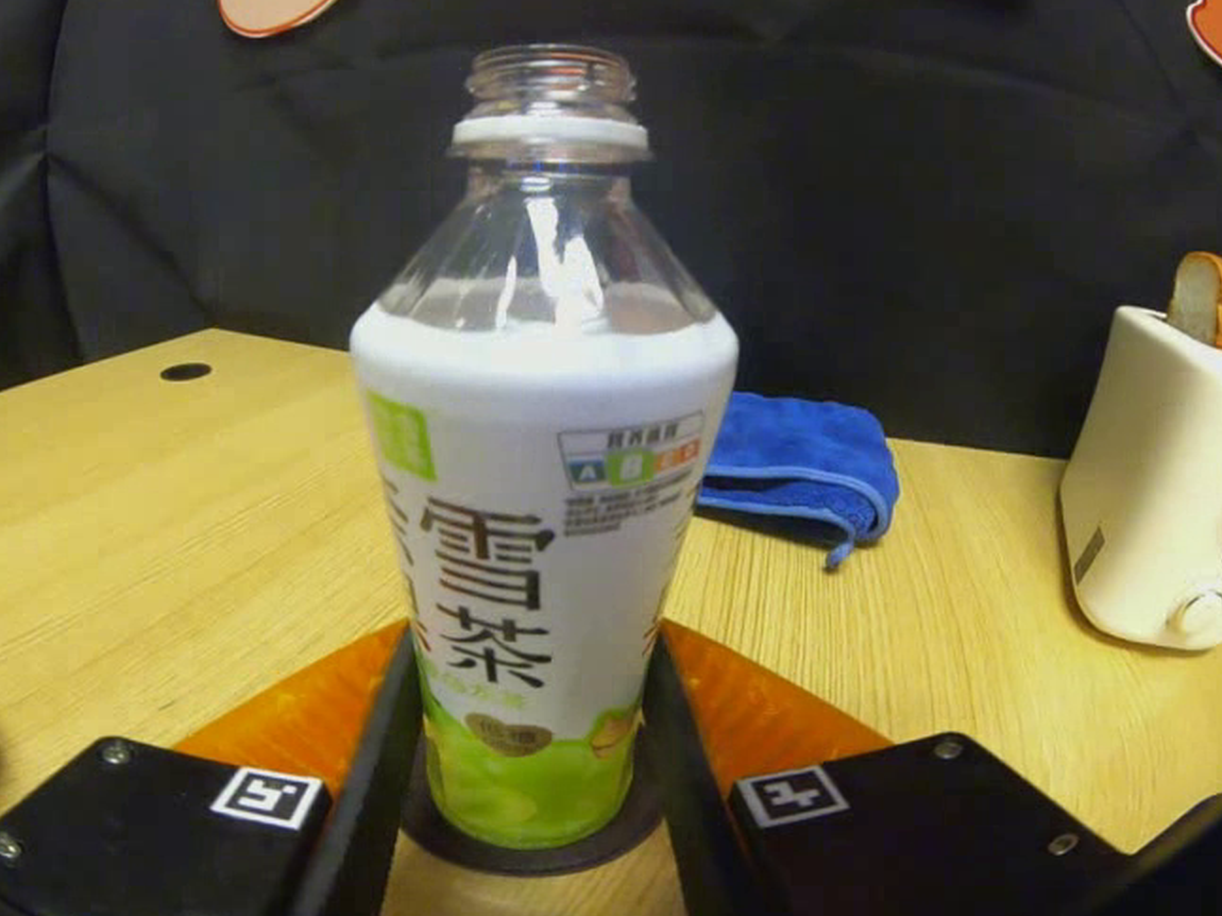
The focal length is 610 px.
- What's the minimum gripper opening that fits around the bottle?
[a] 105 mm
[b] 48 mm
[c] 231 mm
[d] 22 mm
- [b]
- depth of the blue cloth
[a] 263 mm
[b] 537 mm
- [a]
